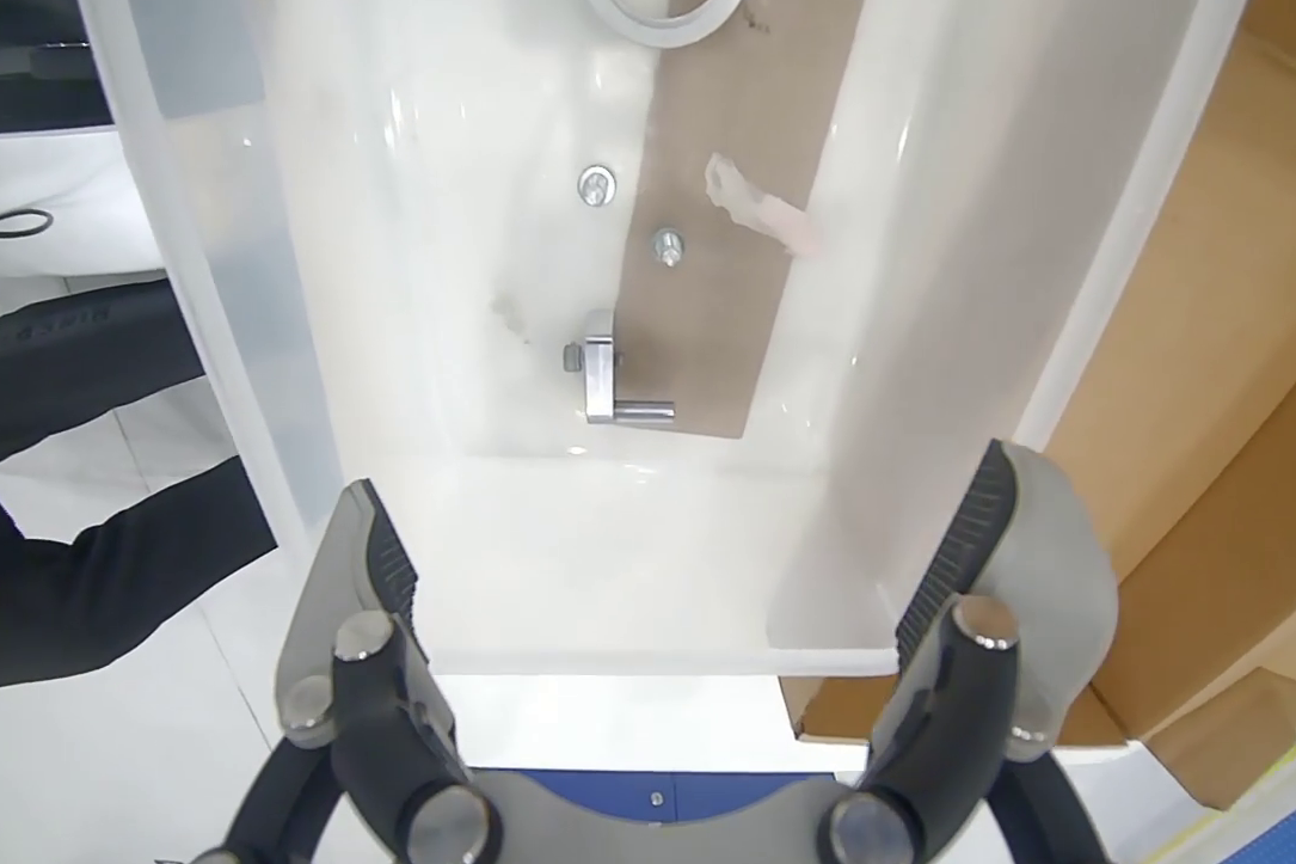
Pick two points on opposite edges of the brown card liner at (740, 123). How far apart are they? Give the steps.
Actual size: about 5.8 cm
Endpoints: (652, 99), (823, 146)
Size in the image = sqrt((823 - 652)^2 + (146 - 99)^2) = 177 px
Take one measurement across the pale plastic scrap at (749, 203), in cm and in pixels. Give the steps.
Actual size: about 4.9 cm
Endpoints: (705, 173), (816, 249)
Size in the image = sqrt((816 - 705)^2 + (249 - 173)^2) = 135 px
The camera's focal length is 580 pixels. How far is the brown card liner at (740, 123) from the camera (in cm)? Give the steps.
Depth = focal length * actual size / size in the image = 580 * 5.8 / 177 = 19.0 cm
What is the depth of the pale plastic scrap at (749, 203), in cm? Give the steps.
Depth = focal length * actual size / size in the image = 580 * 4.9 / 135 = 21.1 cm
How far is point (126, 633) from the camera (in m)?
0.643
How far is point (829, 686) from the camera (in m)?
0.297
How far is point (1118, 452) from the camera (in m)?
0.274
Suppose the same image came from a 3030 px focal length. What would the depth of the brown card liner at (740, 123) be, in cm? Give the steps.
Depth = focal length * actual size / size in the image = 3030 * 5.8 / 177 = 99.3 cm
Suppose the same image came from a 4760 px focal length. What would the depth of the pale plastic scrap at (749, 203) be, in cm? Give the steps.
Depth = focal length * actual size / size in the image = 4760 * 4.9 / 135 = 172.8 cm
